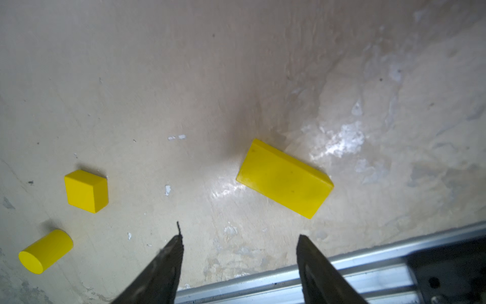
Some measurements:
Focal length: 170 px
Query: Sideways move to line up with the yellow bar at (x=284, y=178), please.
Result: Right by 3.2 centimetres.
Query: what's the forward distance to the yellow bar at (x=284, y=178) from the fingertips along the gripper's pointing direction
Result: 3.4 centimetres.
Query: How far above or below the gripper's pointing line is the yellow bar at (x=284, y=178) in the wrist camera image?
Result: Up by 1.8 centimetres.
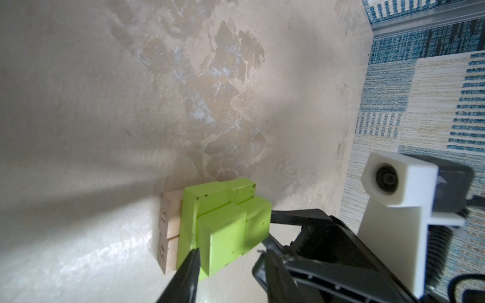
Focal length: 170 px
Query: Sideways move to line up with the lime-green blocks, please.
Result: Left by 0.5 centimetres.
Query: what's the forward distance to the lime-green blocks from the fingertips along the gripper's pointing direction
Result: 1.0 centimetres.
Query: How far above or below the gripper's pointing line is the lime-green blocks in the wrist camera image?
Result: Up by 0.2 centimetres.
